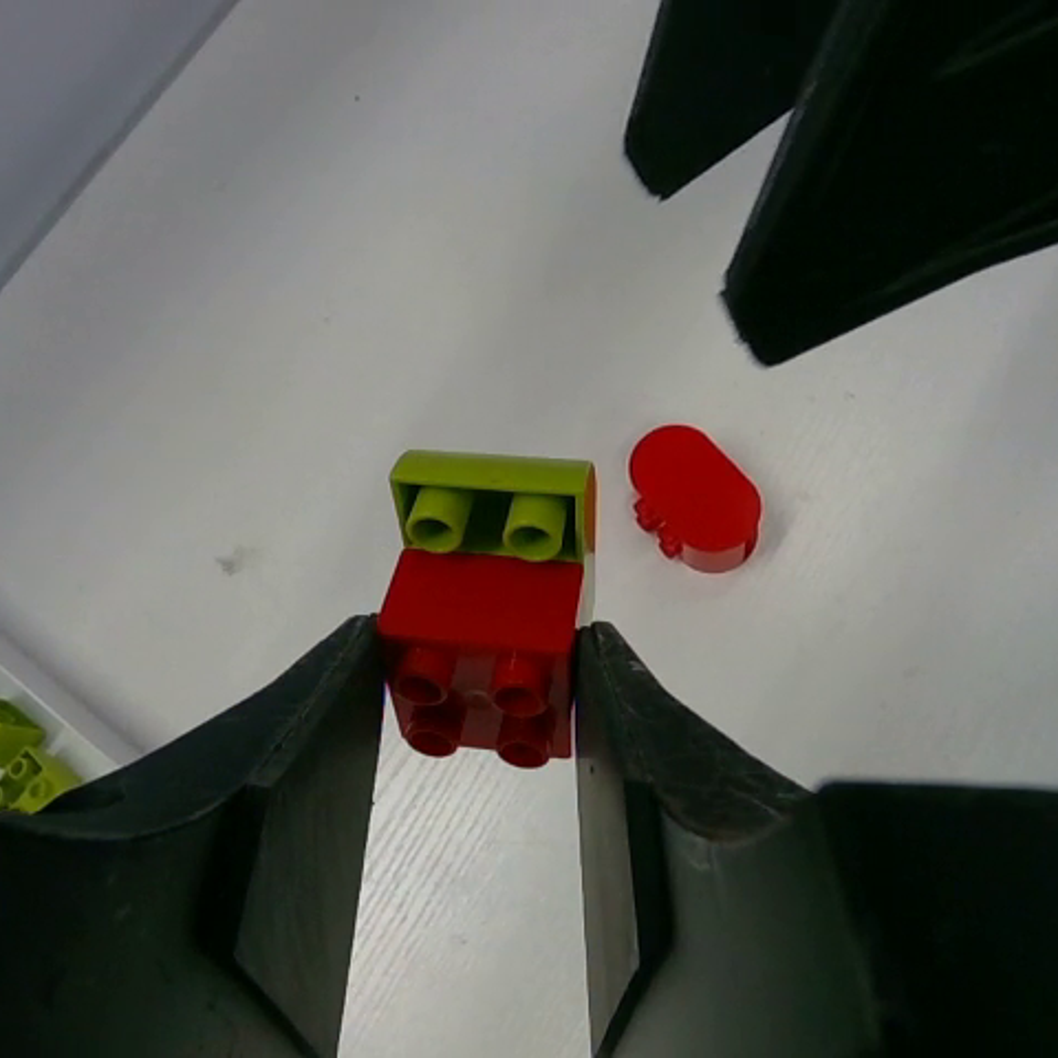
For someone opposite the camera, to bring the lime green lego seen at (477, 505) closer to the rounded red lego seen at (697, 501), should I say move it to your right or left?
left
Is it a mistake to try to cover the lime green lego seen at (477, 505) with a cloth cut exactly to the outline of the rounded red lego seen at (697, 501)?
no
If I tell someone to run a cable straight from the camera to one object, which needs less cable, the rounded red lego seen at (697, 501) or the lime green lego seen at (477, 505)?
the lime green lego
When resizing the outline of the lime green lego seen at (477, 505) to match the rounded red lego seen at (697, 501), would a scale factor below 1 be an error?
yes
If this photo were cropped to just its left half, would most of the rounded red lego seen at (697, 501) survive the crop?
no
